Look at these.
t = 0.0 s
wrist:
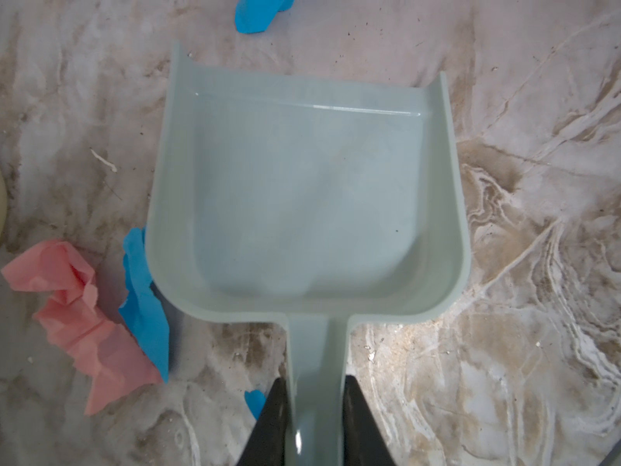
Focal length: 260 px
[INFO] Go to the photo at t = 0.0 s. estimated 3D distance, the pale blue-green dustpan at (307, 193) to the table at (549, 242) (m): 0.137
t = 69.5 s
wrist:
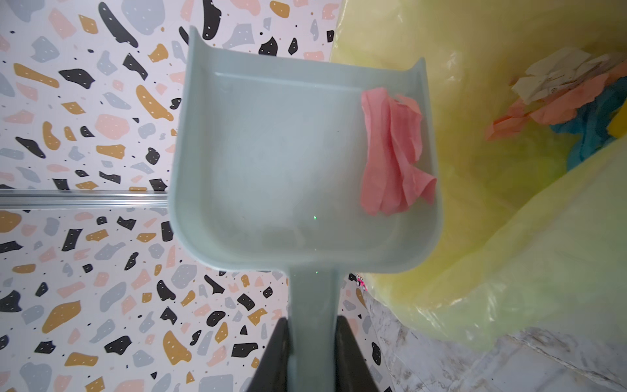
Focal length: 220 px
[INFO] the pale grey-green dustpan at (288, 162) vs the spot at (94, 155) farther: spot at (94, 155)
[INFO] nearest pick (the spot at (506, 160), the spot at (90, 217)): spot at (506, 160)
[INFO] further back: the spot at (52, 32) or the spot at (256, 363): spot at (256, 363)
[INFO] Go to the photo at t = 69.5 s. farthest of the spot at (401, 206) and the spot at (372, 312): spot at (372, 312)
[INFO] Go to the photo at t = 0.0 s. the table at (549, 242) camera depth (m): 0.144
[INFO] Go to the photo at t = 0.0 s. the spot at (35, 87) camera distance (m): 0.153
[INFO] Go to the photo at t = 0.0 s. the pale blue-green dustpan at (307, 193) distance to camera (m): 0.126
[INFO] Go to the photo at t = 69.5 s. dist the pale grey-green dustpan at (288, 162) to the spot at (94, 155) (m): 0.606
